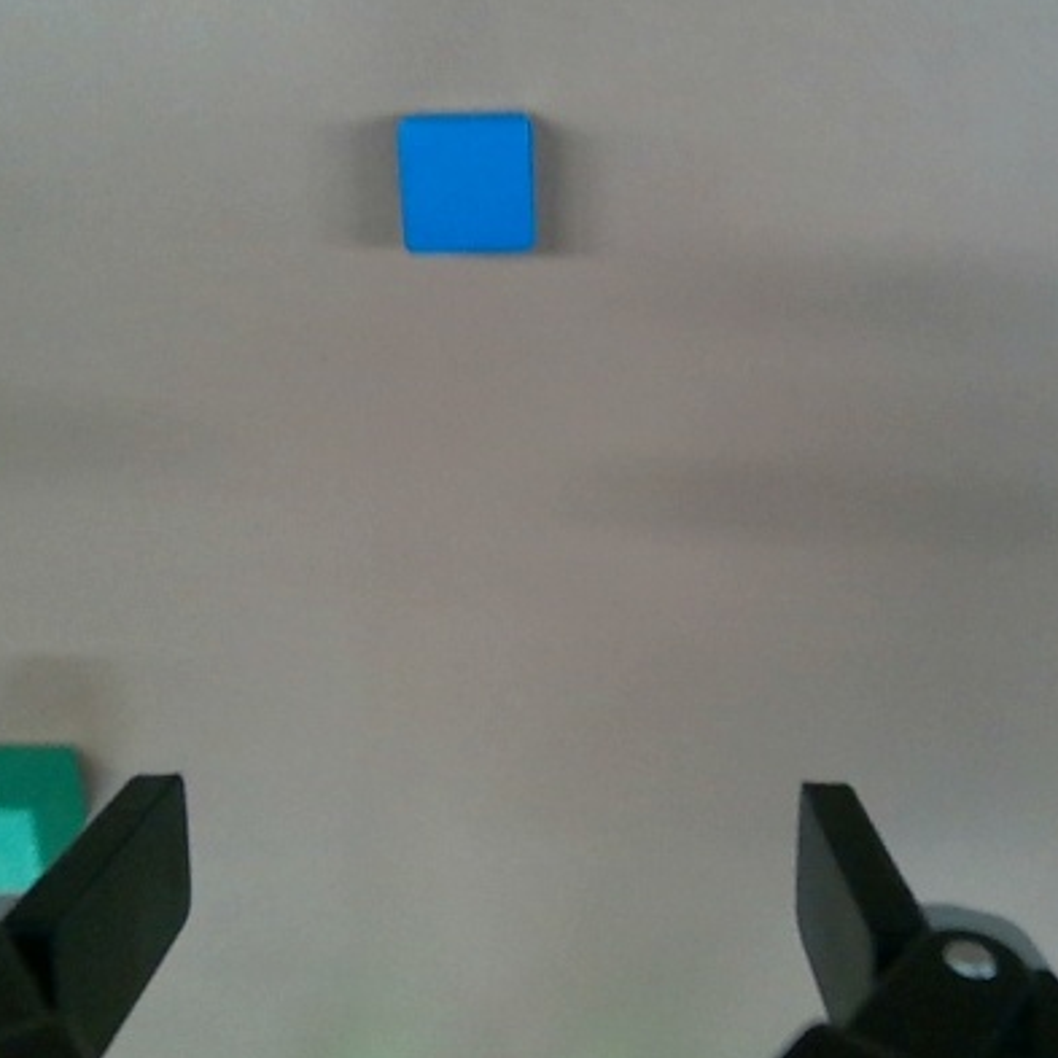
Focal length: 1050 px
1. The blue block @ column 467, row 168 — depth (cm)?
38.6
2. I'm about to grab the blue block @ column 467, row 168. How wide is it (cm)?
4.9
